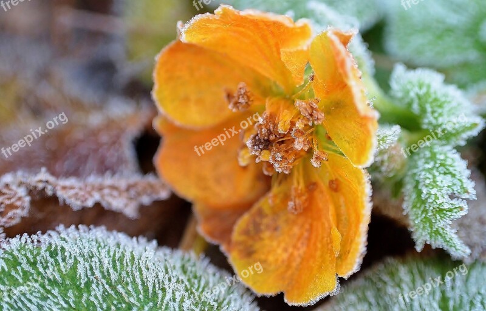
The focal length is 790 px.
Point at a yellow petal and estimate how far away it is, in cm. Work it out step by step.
Position in the image: (344, 97)
Opposite edges: (323, 33), (364, 165)
Size in the image = sqrt((364 - 323)^2 + (165 - 33)^2) = 138 px
True size: about 1.4 cm
Depth = focal length * true size / size in the image = 790 * 1.4 / 138 = 8.0 cm
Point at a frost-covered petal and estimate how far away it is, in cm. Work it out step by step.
Position in the image: (305, 234)
Opposite edges: (251, 287), (366, 175)
Size in the image = sqrt((366 - 251)^2 + (287 - 175)^2) = 161 px
True size: about 1.8 cm
Depth = focal length * true size / size in the image = 790 * 1.8 / 161 = 8.8 cm
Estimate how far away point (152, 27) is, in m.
0.12
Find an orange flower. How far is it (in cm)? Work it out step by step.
Position in the image: (270, 159)
Opposite edges: (221, 8), (323, 295)
Size in the image = sqrt((323 - 221)^2 + (295 - 8)^2) = 305 px
True size: about 3.4 cm
Depth = focal length * true size / size in the image = 790 * 3.4 / 305 = 8.8 cm
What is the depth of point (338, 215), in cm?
8.4
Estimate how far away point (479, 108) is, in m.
0.10
